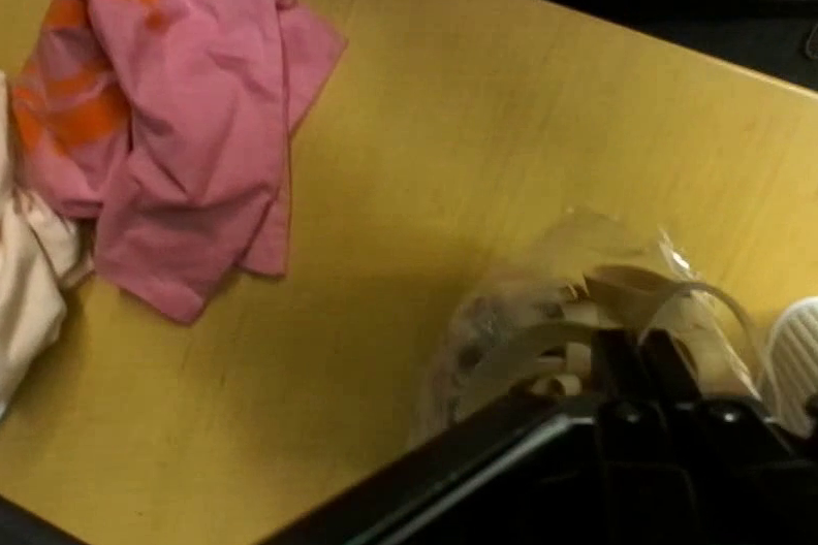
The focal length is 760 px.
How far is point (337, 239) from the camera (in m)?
0.48
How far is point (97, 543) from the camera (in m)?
0.56
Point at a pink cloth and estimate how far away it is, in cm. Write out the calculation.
Location: (184, 58)
Edge pixels: (15, 86), (287, 158)
Apparent size = √((287 − 15)² + (158 − 86)²) = 281 px
Actual size ≈ 17.3 cm
Distance = focal length × actual size ÷ apparent size = 760 × 17.3 ÷ 281 = 46.8 cm
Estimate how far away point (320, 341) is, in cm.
49.2
